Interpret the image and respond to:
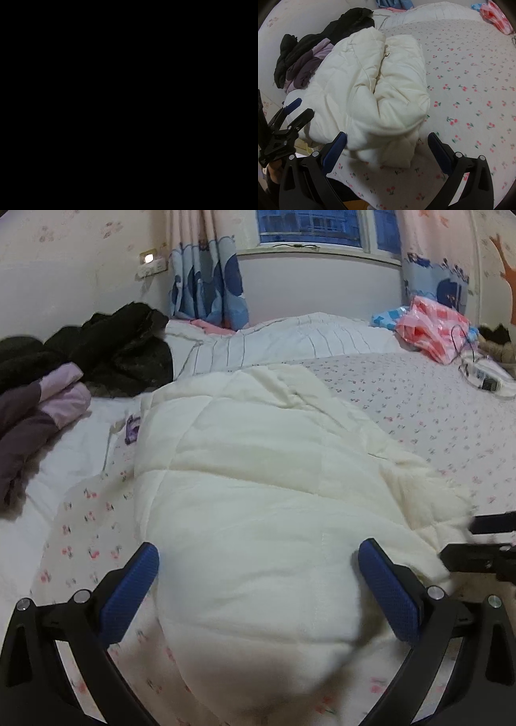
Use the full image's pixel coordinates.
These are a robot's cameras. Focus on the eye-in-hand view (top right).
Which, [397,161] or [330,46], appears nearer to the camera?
[397,161]

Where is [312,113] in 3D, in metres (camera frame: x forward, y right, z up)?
(0.129, -0.121, -0.013)

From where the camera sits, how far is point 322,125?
12.3 centimetres

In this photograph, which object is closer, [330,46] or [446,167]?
[446,167]

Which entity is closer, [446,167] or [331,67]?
[446,167]

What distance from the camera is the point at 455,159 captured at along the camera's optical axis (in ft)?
0.197

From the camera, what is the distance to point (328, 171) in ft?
0.204

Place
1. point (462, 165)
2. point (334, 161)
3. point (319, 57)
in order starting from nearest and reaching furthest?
point (462, 165)
point (334, 161)
point (319, 57)

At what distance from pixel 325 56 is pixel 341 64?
16.48 inches

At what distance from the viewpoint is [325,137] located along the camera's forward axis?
12.0 centimetres

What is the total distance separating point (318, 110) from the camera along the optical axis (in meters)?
0.132

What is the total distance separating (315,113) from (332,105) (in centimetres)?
3.7

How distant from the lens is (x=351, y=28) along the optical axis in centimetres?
52.0

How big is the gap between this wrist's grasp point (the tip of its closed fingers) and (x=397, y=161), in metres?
0.049

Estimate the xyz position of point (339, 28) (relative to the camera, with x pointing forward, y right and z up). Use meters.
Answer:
(0.479, -0.330, 0.531)

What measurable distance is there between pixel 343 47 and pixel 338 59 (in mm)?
44

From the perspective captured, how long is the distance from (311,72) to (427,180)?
1.950 feet

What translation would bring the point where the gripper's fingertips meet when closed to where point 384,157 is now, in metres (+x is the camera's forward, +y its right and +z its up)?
(0.001, -0.003, -0.038)

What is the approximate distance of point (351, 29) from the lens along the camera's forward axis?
0.527 meters

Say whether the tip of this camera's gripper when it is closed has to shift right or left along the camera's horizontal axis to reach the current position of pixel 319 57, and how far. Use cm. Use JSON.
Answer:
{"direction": "left", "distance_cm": 35.8}

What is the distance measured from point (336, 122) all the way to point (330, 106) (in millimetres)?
29

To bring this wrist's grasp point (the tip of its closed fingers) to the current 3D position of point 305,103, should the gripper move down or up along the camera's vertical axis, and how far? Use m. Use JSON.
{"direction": "up", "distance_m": 0.040}

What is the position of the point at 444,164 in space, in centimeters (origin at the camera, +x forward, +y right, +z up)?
(6.7, 5.3, -5.3)

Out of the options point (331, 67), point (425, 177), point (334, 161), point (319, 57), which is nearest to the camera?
point (334, 161)

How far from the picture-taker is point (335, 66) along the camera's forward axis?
15.9 centimetres

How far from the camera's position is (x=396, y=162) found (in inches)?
5.14

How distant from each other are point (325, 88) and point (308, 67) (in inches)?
15.20
